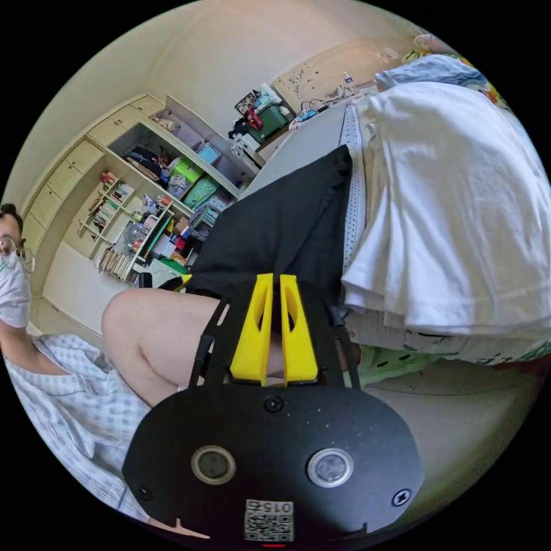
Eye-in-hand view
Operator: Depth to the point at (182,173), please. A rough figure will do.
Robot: Around 7 feet
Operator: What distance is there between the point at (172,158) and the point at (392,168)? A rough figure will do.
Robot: Around 12 feet
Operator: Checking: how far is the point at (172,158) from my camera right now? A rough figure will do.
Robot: Around 7 feet
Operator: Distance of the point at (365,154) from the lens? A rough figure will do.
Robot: Around 1 foot
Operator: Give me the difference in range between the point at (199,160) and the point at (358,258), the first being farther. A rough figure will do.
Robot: Around 7 feet
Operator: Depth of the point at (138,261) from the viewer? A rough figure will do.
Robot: Around 6 feet
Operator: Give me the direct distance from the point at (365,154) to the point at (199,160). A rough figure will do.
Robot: Around 10 feet
